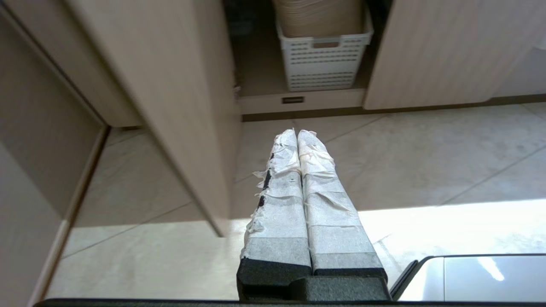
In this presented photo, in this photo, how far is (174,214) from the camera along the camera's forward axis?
2.554 ft

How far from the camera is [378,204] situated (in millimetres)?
760

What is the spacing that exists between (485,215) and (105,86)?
3.592ft

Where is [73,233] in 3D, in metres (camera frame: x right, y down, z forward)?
(-0.557, 0.211, 0.761)

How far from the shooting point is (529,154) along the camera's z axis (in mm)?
815

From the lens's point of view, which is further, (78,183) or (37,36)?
(78,183)

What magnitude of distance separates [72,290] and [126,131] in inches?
20.20

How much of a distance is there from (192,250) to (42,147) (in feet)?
1.522

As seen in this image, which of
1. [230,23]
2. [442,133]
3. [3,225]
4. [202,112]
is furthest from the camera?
[230,23]

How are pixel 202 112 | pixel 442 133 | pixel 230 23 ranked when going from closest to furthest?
pixel 202 112 < pixel 442 133 < pixel 230 23

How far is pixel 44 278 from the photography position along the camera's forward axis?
2.229 feet

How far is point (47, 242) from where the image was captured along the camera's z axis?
2.297ft

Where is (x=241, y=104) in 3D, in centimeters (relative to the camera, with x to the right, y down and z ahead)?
(-10.3, -16.8, 88.0)

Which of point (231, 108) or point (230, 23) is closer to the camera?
point (231, 108)

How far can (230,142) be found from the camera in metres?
0.746

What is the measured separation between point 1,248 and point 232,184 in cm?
51.9

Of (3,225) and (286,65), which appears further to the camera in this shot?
(286,65)

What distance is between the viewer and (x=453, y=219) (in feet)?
2.366

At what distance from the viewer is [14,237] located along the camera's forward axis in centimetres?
61.6

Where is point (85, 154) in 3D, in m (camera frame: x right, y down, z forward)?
(-0.586, -0.011, 0.855)

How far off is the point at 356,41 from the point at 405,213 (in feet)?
1.603

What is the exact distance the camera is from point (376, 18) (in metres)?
0.845

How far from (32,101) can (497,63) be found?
48.07 inches
